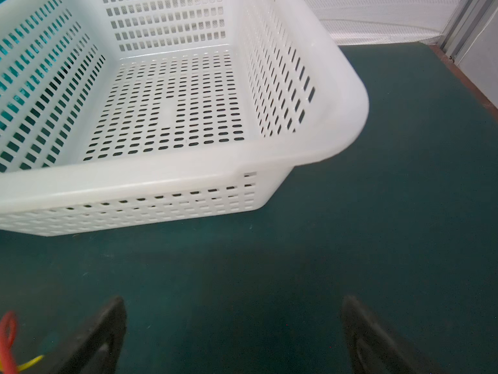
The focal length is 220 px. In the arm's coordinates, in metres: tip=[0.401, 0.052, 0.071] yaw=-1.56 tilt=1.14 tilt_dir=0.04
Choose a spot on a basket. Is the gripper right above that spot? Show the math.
Basket: at (101, 111)
Going straight down, the gripper lands at: (236, 326)
Gap right in the image ≈ -0.166 m
Gap up in the image ≈ 0.215 m
Image right, in the arm's axes = (cos(yaw), sin(yaw)) = (cos(-1.56), sin(-1.56)) = (0.011, -1.000)
Image up, in the arm's axes = (-sin(yaw), cos(yaw)) = (1.000, 0.011)
Move = gap right · image right + gap up · image up = -0.166 · (0.011, -1.000) + 0.215 · (1.000, 0.011) = (0.213, 0.168) m
New position = tip + move = (0.401, 0.052) + (0.213, 0.168) = (0.614, 0.220) m
Distance to move = √(0.213² + 0.168²) = 0.271 m
Lined up (within 0.02 m)? 0.271 ≥ 0.02, so no
